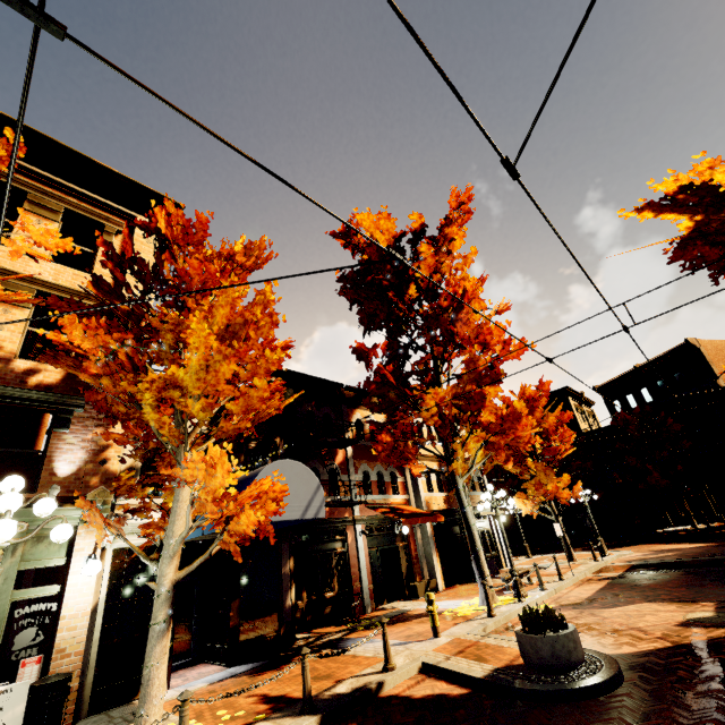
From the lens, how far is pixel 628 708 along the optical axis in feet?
16.0

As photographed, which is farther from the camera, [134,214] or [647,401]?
[647,401]

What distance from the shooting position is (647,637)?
290 inches

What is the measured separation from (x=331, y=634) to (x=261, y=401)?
8.49 meters

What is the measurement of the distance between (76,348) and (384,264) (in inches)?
457

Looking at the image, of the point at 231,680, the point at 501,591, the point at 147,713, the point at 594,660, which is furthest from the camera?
the point at 501,591

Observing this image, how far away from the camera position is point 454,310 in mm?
13164

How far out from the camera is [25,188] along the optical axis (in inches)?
392

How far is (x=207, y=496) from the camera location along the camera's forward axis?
5.86 meters

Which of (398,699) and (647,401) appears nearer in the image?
(398,699)

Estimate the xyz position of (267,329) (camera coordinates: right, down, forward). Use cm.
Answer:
(-210, -74, 805)

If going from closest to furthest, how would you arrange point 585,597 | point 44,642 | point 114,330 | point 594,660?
point 594,660 < point 114,330 < point 44,642 < point 585,597

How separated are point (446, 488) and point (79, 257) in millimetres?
19077

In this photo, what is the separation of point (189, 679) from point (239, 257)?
10.0 m

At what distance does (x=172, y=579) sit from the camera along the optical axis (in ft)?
19.8

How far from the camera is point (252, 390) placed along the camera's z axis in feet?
23.1

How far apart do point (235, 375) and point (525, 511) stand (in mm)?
20615

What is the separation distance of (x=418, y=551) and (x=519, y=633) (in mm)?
11577

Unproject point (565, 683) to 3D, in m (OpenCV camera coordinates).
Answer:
(3.09, 4.87, 5.50)

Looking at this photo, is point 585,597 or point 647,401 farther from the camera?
point 647,401

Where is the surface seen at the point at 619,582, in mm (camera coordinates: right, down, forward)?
(9196, 7897, 12992)

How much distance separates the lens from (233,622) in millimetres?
9578

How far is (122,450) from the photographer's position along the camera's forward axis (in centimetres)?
938
